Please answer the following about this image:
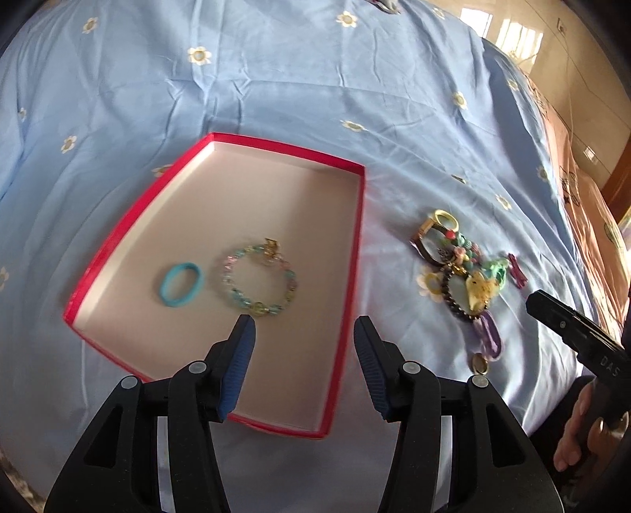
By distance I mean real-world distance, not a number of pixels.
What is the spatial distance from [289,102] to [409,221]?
31.1cm

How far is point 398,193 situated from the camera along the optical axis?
0.955ft

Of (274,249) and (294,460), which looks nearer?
(294,460)

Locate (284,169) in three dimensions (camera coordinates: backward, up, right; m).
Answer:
(-0.291, 0.114, -0.026)

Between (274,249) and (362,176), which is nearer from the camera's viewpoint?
(274,249)

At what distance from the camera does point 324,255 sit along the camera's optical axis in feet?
0.73

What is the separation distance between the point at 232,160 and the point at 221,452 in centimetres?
31.2

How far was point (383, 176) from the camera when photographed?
300mm

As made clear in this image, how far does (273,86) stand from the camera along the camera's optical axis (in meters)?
0.37

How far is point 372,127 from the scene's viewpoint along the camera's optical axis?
391mm

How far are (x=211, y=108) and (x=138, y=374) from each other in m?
0.43

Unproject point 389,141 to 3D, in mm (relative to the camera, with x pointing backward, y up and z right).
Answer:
(-361, 200, 143)

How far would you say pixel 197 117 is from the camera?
1.144ft

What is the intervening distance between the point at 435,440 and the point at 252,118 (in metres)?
0.43

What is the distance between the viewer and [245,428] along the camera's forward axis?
12.9cm

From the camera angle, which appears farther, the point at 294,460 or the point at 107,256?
the point at 107,256

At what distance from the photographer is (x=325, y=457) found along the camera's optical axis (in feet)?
0.39
